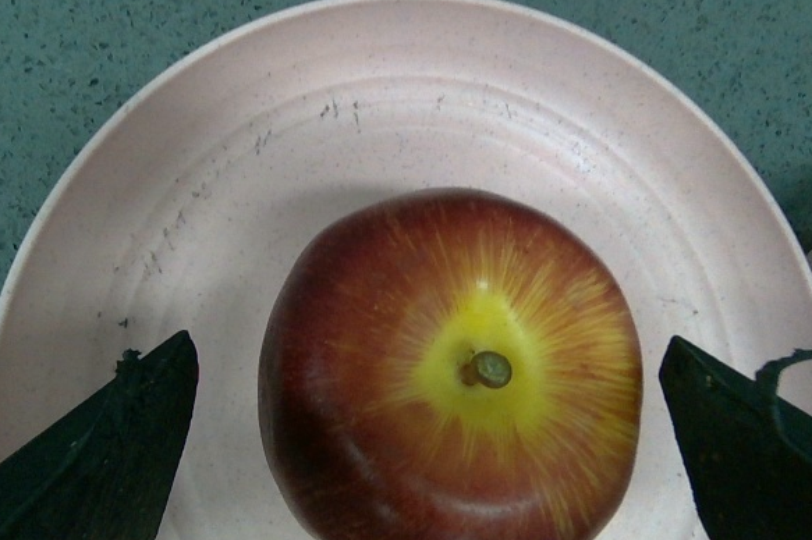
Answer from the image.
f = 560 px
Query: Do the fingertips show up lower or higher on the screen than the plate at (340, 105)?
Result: The fingertips are lower in the photo.
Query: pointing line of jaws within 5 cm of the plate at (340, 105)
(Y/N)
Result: Y
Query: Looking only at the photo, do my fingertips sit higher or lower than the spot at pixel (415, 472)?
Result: The fingertips are higher in the photo.
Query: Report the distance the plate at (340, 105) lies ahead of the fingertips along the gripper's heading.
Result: Something like 87 mm.
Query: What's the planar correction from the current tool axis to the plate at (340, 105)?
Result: Move the gripper 20 mm left and 22 mm up.
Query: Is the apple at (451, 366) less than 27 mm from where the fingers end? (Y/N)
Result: Y
